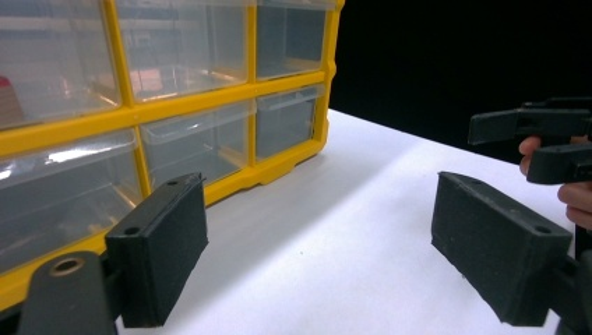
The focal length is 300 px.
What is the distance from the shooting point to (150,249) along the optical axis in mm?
66

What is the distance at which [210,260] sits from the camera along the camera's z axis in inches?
10.03

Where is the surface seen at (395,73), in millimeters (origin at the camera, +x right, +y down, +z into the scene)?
(359, -341, 1087)

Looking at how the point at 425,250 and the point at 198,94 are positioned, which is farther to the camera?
the point at 425,250

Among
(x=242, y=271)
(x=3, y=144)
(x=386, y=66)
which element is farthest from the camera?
(x=386, y=66)

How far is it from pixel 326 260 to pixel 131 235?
21.9cm

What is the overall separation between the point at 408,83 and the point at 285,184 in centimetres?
87.5

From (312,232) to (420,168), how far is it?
0.731 ft

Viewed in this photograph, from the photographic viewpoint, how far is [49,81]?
0.181 m

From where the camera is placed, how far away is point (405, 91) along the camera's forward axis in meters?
1.085

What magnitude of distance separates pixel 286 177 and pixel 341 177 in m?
0.071

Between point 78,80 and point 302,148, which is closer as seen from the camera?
point 78,80

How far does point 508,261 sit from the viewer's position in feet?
0.232

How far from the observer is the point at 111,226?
24.4 cm

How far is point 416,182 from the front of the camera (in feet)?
1.312

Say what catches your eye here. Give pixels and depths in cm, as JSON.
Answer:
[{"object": "bottom-row drawers", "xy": [203, 140], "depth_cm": 28.8}]

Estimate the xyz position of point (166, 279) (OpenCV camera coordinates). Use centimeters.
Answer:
(-3.1, 2.7, 7.3)

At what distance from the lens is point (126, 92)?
8.38 inches
